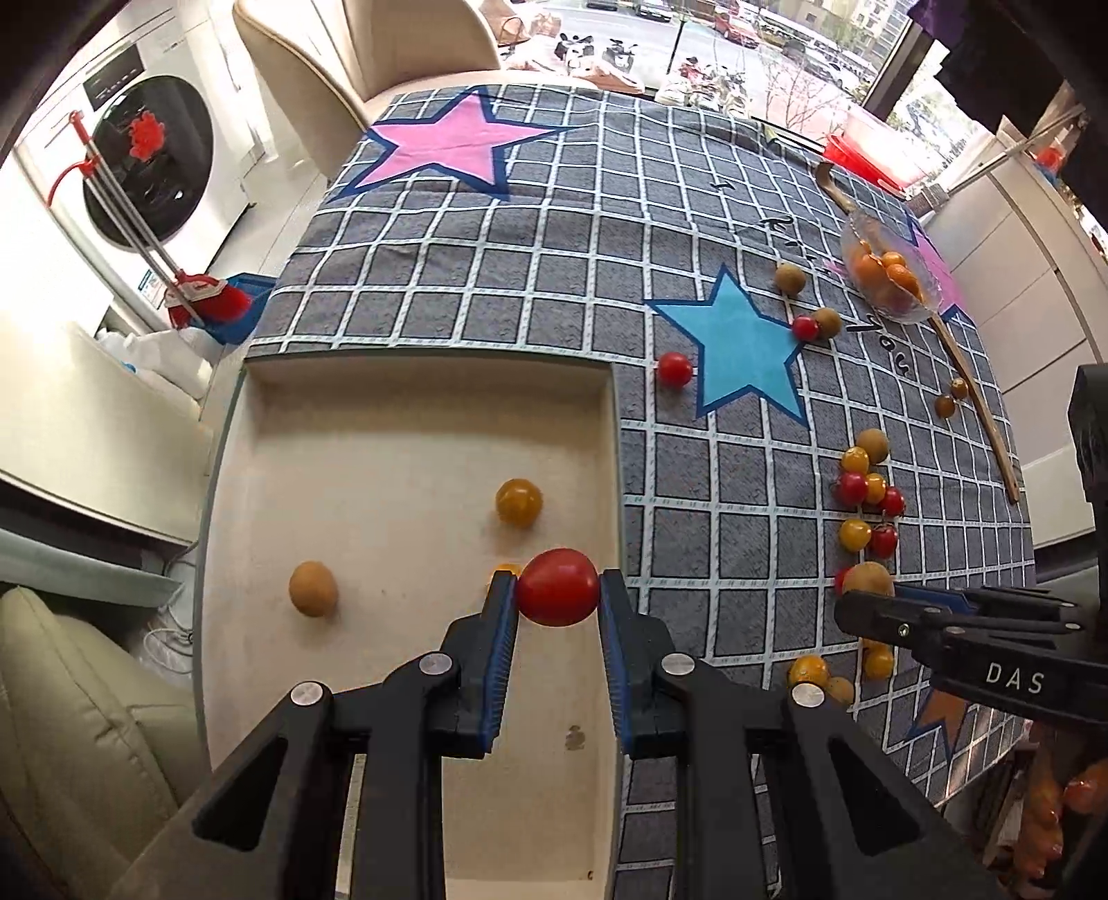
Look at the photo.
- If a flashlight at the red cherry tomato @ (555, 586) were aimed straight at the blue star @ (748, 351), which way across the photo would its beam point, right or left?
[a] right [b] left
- a
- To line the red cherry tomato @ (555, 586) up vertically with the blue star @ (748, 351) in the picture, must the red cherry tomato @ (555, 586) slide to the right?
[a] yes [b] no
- a
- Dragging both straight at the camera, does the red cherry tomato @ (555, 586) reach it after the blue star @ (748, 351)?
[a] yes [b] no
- b
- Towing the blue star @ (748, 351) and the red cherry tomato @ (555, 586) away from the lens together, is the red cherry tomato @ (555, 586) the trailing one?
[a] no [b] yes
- b
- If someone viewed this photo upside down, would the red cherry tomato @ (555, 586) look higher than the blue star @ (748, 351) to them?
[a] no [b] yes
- b
